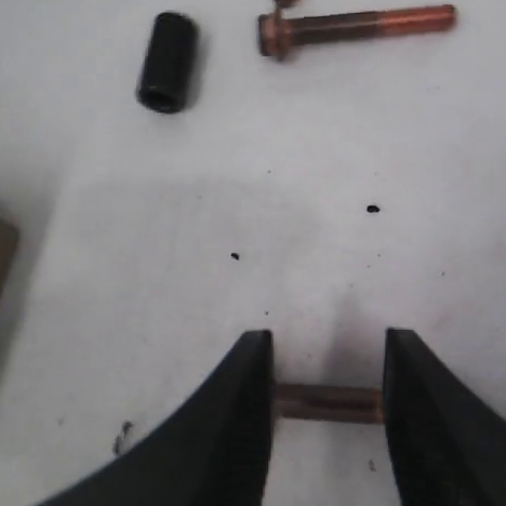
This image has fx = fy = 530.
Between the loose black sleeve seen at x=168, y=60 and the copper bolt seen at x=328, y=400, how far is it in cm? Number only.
14.3
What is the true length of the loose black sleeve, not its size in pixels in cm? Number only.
4.2
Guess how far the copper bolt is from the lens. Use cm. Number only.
16.6
